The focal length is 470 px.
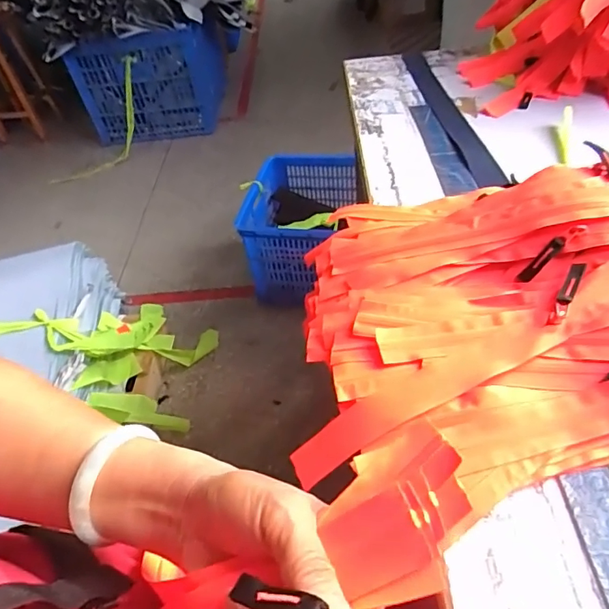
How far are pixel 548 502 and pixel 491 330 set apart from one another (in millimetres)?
129

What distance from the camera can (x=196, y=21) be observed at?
82.39 inches

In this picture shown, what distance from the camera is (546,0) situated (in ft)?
2.513

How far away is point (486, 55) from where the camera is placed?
0.860 metres

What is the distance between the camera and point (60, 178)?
2.214 m

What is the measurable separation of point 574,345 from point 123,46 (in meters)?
2.281

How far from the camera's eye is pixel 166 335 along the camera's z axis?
1.388 meters

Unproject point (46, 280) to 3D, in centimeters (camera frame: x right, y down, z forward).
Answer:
(-69.7, -6.6, 127.8)

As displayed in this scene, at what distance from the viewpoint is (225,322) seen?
1.521m

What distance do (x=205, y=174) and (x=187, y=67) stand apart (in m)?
0.495

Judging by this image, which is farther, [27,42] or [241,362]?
[27,42]

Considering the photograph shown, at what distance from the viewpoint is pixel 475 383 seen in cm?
35.6

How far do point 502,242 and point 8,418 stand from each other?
0.401 m

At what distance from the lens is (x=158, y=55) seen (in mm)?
2106

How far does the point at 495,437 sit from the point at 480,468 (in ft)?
0.079

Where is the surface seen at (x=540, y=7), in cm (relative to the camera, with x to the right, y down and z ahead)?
(37.9, -47.6, 75.9)

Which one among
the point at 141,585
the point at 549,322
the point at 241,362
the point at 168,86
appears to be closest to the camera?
the point at 141,585

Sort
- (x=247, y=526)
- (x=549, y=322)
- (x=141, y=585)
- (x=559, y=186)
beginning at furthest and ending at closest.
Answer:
(x=559, y=186) → (x=549, y=322) → (x=141, y=585) → (x=247, y=526)

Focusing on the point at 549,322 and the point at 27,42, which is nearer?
the point at 549,322

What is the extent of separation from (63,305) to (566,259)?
1.198 meters

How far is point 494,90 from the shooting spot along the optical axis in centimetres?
77.6

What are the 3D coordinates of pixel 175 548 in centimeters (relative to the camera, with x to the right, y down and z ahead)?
(-7.0, 13.3, 25.9)

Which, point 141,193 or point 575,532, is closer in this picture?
point 575,532
